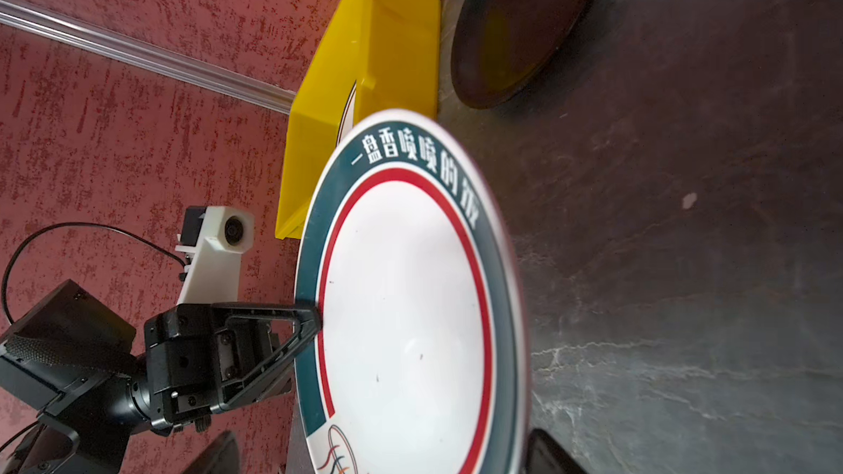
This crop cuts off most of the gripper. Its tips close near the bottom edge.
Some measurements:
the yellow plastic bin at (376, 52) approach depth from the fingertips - 0.33 meters
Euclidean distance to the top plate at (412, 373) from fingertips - 0.06 meters
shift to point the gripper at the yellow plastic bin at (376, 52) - 0.01 meters to the right, 0.09 meters up
